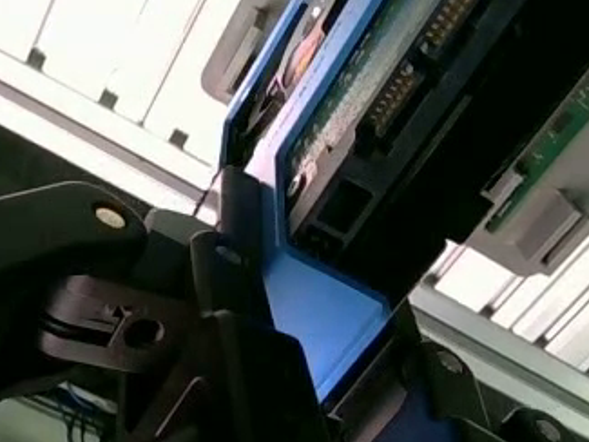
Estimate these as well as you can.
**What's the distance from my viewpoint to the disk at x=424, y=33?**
11.6 cm.

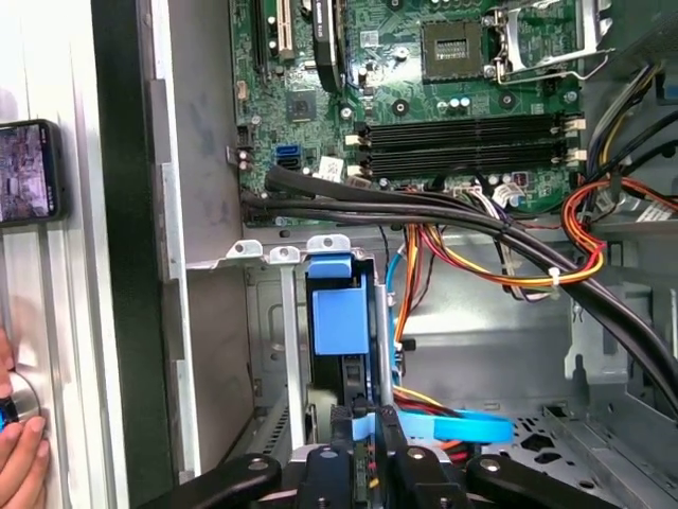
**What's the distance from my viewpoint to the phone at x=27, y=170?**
32.7 cm.

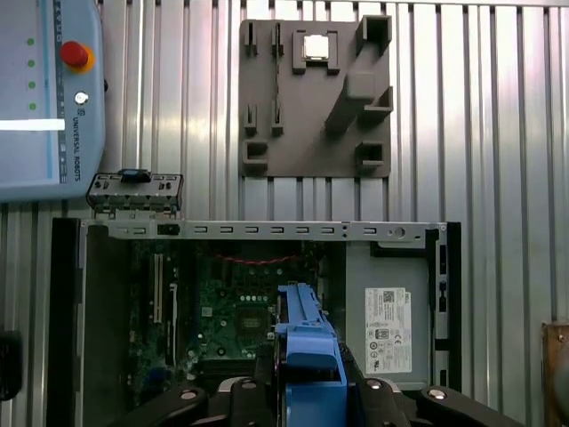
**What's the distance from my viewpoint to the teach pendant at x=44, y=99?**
44.0 cm.

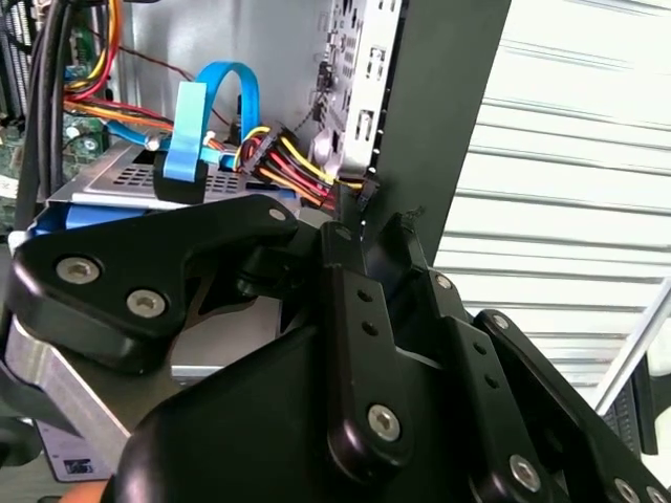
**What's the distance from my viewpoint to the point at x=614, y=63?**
32.4 cm.

